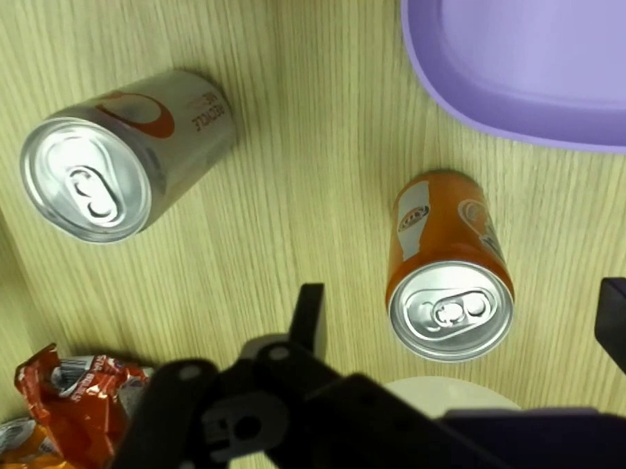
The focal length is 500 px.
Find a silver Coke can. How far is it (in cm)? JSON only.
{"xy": [127, 156], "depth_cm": 19.5}
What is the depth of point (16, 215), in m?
0.335
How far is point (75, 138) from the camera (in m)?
0.193
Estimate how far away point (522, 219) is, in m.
0.308
